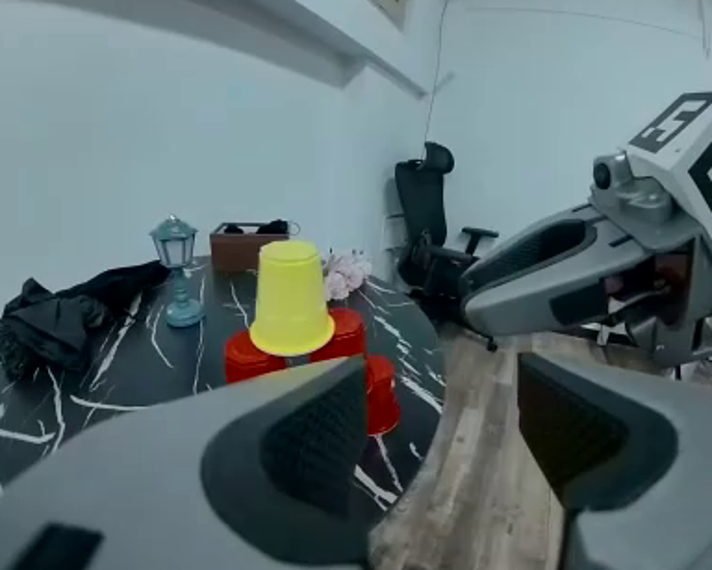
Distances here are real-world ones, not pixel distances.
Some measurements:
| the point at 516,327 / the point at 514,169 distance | 65.6 inches |
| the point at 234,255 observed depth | 29.1 inches |
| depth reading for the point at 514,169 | 54.5 inches |
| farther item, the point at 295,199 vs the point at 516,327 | the point at 295,199 |
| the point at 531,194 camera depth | 54.4 inches |
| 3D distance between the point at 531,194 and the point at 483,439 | 53.2 inches |
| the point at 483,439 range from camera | 41.5 inches |
